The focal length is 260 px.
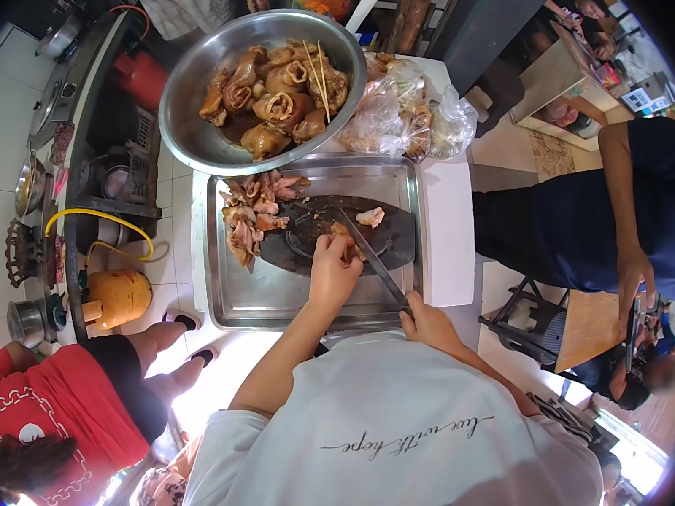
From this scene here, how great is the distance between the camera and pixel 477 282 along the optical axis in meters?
1.322

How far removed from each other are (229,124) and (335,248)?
372 mm

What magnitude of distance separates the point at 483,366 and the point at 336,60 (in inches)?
25.17

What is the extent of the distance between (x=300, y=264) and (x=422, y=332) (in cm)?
24.8

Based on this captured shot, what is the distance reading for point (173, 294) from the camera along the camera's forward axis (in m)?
1.209

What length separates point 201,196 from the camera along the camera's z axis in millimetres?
481

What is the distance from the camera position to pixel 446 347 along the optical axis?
34.2 centimetres

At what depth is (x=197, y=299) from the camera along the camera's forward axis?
48.9 centimetres

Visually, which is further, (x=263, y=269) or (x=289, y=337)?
(x=263, y=269)

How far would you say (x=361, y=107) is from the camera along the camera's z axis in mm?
398

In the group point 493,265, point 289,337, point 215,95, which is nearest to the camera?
point 289,337

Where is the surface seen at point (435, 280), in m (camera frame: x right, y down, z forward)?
(0.200, 0.055, 0.499)

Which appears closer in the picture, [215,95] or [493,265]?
[215,95]

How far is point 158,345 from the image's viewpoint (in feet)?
2.722

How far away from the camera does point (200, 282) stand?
1.558 ft

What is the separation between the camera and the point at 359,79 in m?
0.371

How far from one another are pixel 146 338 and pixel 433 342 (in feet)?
3.356

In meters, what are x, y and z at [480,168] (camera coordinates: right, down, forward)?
(0.845, -0.501, 1.301)

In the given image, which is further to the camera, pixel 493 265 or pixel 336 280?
pixel 493 265

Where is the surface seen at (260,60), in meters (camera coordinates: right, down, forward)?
(-0.156, -0.411, 0.417)

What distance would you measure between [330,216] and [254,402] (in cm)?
34.3

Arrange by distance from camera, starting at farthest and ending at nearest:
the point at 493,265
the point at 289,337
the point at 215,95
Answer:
1. the point at 493,265
2. the point at 215,95
3. the point at 289,337

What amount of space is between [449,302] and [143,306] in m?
1.489
